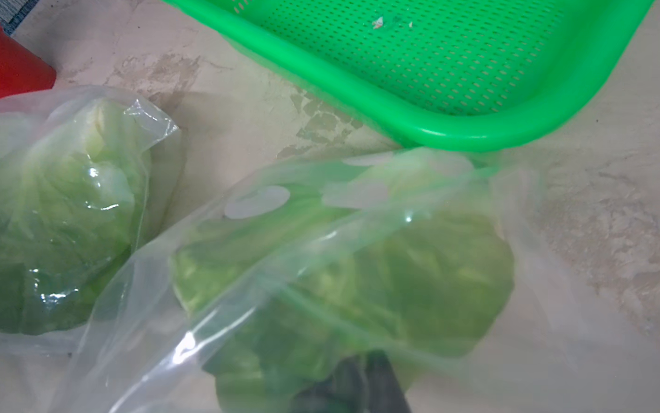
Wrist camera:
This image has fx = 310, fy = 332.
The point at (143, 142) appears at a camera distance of 27 centimetres.
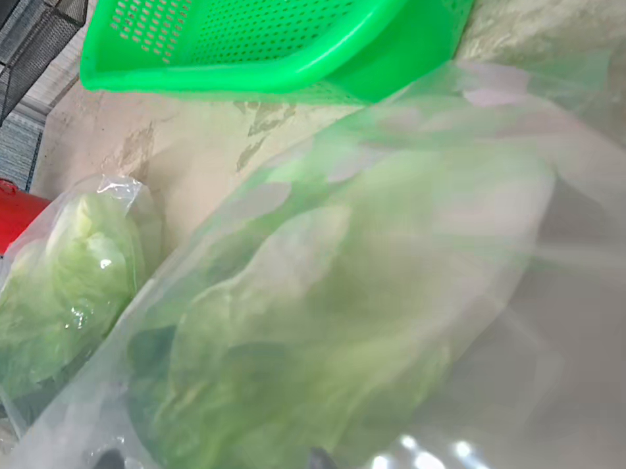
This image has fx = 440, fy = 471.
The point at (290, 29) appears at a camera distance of 36 centimetres.
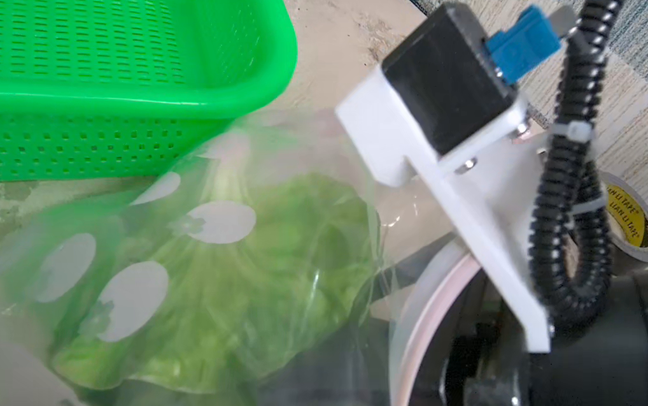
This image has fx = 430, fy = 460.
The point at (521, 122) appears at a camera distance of 10 centimetres.
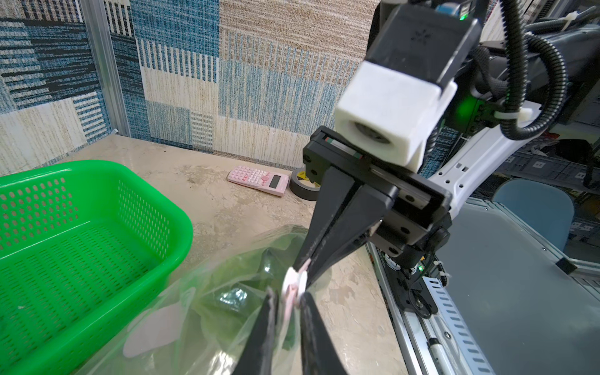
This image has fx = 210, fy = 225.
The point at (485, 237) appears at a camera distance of 57 centimetres.
